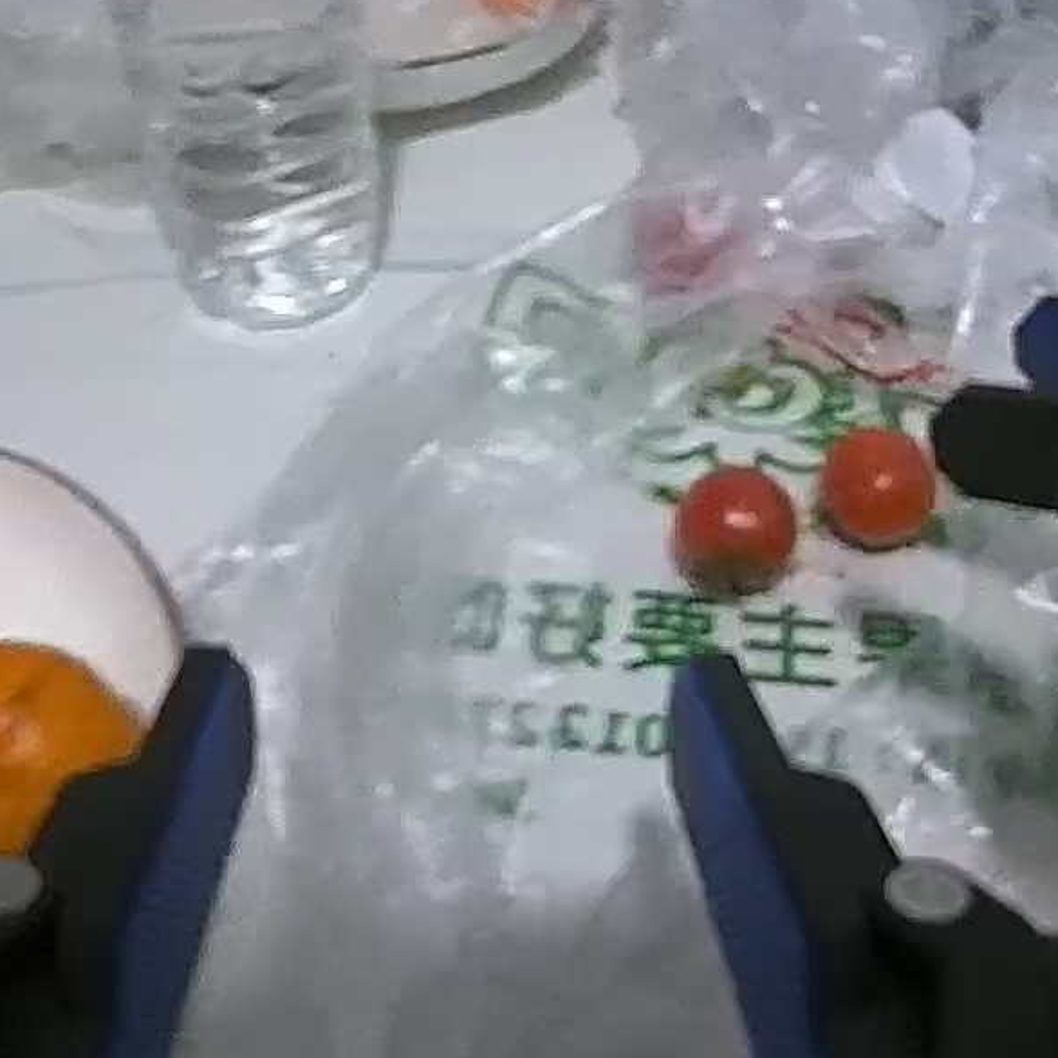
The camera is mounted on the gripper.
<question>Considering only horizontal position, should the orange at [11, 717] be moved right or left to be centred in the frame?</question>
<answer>right</answer>
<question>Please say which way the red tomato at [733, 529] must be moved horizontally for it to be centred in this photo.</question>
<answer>left</answer>
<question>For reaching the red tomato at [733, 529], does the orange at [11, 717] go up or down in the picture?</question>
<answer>up</answer>
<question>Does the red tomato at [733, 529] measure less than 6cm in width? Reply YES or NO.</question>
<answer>YES</answer>
